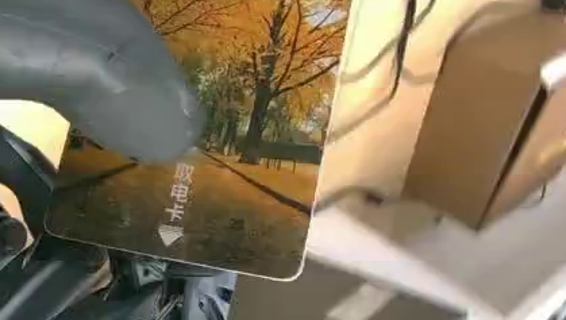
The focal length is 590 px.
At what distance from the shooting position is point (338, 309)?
471mm

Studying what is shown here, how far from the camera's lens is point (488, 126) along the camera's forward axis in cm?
71.3

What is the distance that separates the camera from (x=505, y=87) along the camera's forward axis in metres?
0.683

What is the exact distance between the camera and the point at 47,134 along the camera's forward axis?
40.0 cm

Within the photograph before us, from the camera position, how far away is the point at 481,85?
703 mm

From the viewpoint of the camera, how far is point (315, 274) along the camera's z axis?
52.3 cm
